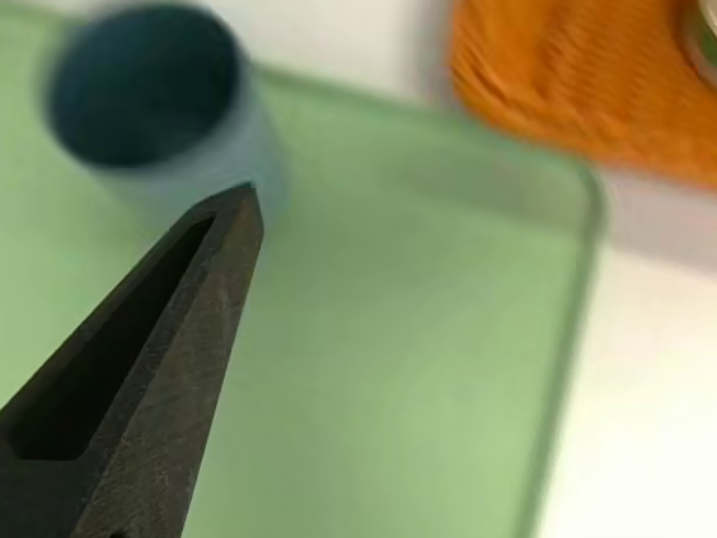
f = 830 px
1. i need the depth for the spot at x=607, y=364
0.368m.
2. I'd like the distance from the camera to the spot at x=340, y=188.
0.400m.
3. Is the spot at x=12, y=525 or the spot at x=476, y=372 the nearer one?
The spot at x=12, y=525.
4. I'd like the distance from the camera to the spot at x=453, y=335.
0.377m.
5. how far the spot at x=585, y=472 from the spot at x=607, y=364
0.050m.
